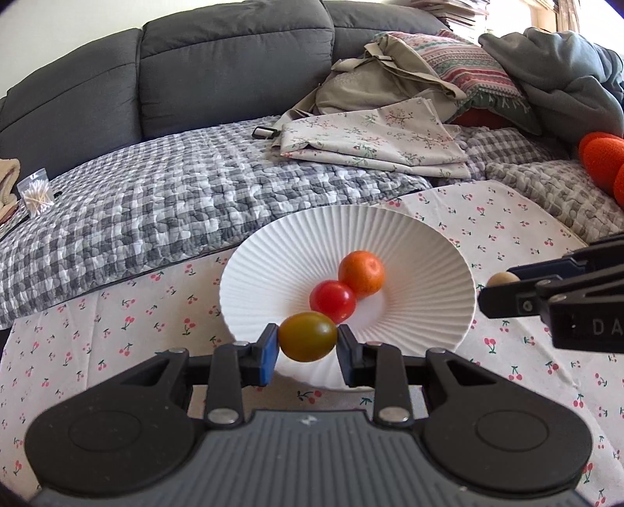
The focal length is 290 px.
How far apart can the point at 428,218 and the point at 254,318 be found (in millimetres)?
256

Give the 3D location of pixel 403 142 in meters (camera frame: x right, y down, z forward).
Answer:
(0.168, -0.210, 0.462)

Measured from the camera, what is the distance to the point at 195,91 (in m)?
0.646

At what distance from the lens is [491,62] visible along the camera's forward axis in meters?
0.483

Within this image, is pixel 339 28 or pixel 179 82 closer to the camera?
pixel 179 82

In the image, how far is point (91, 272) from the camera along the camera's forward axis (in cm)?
28.9

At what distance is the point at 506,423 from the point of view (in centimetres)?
4.7

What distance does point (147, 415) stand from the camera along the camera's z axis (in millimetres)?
53

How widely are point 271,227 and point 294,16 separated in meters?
0.773

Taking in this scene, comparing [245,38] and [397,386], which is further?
[245,38]

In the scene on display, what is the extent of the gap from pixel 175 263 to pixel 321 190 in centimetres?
20.4

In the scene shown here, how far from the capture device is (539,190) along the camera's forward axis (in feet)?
1.122

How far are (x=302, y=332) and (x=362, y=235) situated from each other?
18.3 cm

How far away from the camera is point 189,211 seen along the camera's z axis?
0.333 metres

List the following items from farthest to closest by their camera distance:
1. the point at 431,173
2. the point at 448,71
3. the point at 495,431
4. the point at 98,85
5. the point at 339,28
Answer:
the point at 339,28, the point at 98,85, the point at 448,71, the point at 431,173, the point at 495,431

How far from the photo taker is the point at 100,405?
0.052 m

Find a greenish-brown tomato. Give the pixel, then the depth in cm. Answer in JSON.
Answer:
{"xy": [307, 336], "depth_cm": 14.3}

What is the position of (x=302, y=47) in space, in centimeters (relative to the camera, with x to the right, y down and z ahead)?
(-1.8, -61.6, 66.6)
